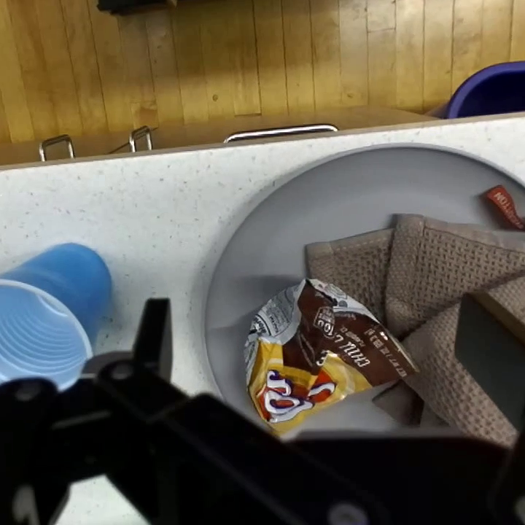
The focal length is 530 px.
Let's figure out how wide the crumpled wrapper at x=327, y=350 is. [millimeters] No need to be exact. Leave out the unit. 96
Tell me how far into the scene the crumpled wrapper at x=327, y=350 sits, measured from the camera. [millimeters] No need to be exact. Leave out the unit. 354
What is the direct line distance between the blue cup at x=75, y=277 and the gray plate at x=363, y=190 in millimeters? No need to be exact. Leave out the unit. 198
